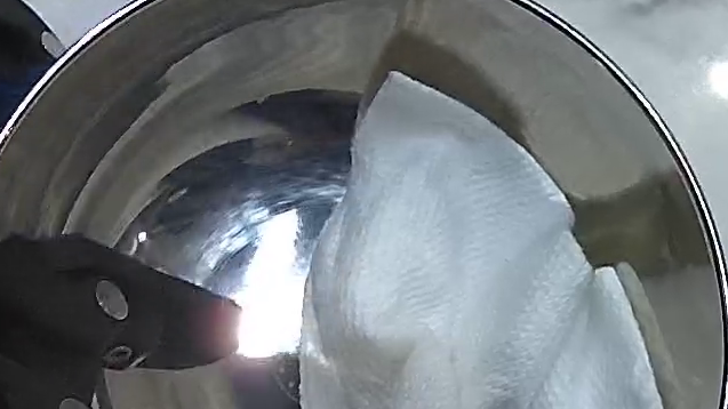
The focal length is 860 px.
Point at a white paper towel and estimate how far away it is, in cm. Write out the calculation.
Location: (458, 319)
Edges: (300, 384), (660, 400)
Size in the image = √((660 − 300)² + (400 − 384)²) = 360 px
Physical size ≈ 6.3 cm
Distance = focal length × physical size / size in the image = 860 × 6.3 / 360 = 15.1 cm
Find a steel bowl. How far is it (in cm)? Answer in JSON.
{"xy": [192, 138], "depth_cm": 14.8}
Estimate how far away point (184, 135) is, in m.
0.146
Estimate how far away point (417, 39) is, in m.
0.146
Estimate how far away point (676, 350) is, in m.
0.142
